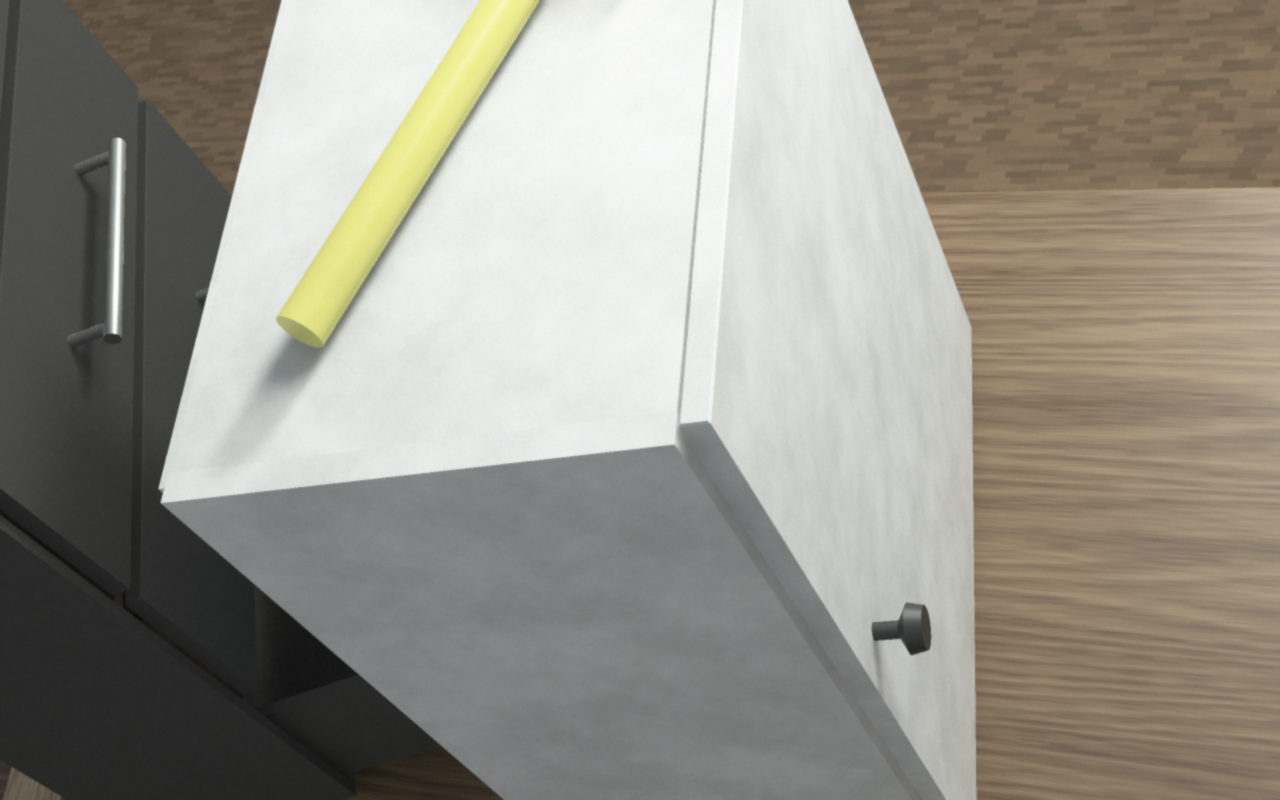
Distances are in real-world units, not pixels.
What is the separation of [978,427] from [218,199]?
0.61m

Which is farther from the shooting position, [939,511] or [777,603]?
[939,511]

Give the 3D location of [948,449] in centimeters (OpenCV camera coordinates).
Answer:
(20.5, 3.3, 123.8)

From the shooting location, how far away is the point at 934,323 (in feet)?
4.08

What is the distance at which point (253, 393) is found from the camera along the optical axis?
0.86 meters

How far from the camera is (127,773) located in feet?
4.19

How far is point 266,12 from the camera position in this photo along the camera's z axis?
3.42m

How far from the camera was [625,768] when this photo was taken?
3.537 feet

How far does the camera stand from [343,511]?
833mm

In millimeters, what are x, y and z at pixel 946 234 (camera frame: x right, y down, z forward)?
(237, -128, 1436)

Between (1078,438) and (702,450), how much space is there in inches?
23.44

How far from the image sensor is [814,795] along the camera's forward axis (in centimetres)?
109.0

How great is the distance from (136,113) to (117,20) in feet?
7.77

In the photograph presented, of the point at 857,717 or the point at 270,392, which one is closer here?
the point at 270,392

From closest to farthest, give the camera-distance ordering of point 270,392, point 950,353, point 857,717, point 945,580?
point 270,392 < point 857,717 < point 945,580 < point 950,353

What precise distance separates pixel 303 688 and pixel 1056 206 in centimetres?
67.9

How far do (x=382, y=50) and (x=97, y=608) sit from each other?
15.35 inches

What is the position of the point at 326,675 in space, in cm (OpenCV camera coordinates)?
(-23.8, 20.9, 140.9)

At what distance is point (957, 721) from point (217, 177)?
234.3 centimetres

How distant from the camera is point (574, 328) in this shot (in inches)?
31.88

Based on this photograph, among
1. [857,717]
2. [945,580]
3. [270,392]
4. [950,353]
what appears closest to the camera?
[270,392]

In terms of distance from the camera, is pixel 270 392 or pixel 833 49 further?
pixel 833 49

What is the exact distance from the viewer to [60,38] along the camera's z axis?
1.28m
